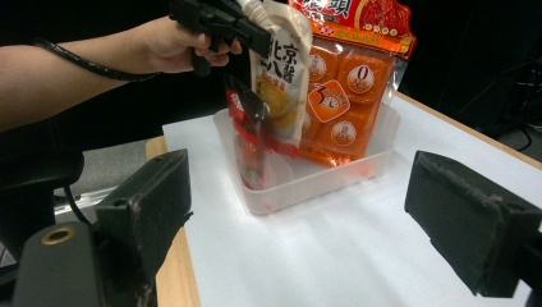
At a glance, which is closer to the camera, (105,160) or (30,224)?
(30,224)

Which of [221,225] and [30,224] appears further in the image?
[30,224]

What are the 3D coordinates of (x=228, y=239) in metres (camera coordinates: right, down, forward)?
(-0.050, 0.104, 0.332)

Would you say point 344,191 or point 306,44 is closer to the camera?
point 306,44

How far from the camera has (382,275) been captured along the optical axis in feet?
0.940

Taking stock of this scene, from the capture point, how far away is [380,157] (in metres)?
0.376

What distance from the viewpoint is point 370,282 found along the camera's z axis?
11.08 inches

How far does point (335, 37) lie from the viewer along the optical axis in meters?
0.384

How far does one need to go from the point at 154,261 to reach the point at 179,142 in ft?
1.525

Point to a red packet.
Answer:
(247, 128)

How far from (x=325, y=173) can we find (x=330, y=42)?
184mm

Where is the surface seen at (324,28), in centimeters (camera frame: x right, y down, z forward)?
(7.5, -17.4, 38.8)

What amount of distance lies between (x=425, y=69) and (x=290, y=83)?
152.4 centimetres

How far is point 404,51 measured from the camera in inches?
14.85

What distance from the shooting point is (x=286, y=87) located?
28.0 centimetres

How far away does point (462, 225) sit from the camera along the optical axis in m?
0.070

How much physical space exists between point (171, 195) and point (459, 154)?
1.623 feet

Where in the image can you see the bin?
[376,154]

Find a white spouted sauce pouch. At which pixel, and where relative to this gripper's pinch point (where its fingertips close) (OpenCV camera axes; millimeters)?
(285,77), offset (6, -82, 165)

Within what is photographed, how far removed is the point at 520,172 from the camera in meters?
0.404
